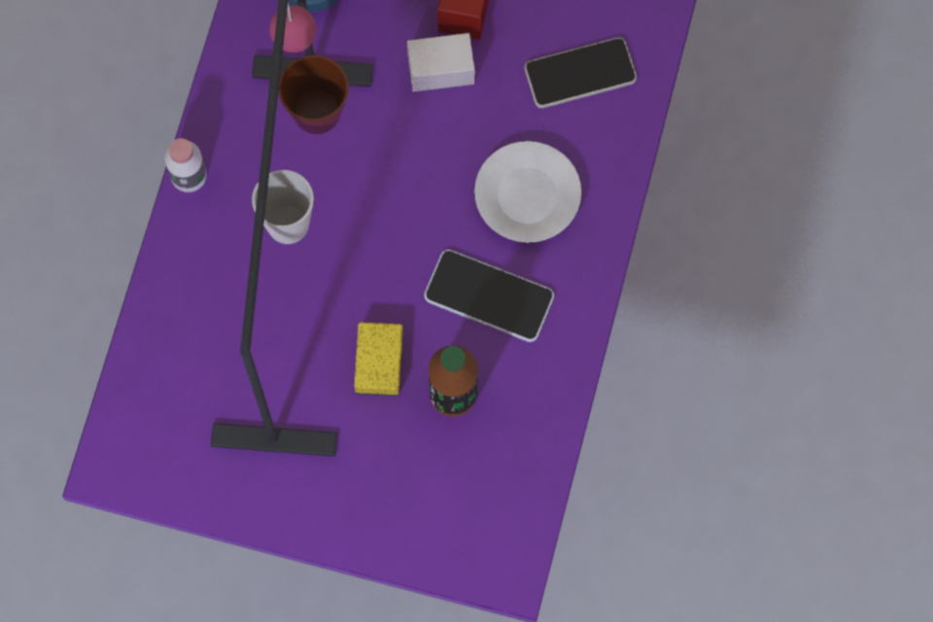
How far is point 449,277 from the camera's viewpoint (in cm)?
322.4

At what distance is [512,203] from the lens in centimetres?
325.7

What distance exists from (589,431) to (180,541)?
0.681m

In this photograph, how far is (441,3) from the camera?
128.15 inches

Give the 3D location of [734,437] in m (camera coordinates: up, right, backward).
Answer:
(-0.205, 0.433, -3.982)

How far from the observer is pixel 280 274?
3233 mm

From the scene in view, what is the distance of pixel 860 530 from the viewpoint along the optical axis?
394.0cm

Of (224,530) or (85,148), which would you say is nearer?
(224,530)

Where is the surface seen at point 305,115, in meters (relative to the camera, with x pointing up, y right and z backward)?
(0.235, -0.193, -2.952)

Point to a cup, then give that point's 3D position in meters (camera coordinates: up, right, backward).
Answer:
(287, 206), at (0.124, -0.212, -2.914)

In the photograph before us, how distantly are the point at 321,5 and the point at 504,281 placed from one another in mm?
456

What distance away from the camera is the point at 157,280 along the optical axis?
3.230 metres

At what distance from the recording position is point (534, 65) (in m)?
3.306

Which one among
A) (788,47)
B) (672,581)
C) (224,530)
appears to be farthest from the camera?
(788,47)

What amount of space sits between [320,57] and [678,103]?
1.355 m

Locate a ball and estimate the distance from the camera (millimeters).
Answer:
(296, 29), 2958 millimeters

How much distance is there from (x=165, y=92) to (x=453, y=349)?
1.295 m

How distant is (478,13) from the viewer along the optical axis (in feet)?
10.667

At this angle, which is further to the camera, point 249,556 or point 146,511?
point 249,556
